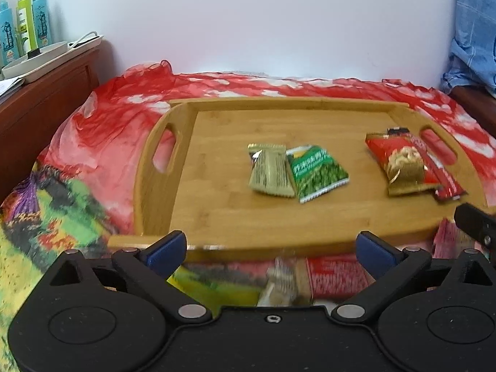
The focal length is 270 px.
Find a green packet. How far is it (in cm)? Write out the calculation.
Location: (318, 173)
Edge pixels: (293, 176), (339, 164)
Span in the image = √((339 − 293)² + (176 − 164)²) = 48 px
Actual span ≈ 4.4 cm
Distance from the camera = focal length × actual span / span in the image = 270 × 4.4 / 48 = 24.8 cm
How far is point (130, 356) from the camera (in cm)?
4.0
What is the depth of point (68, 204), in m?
0.230
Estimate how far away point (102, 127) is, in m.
0.372
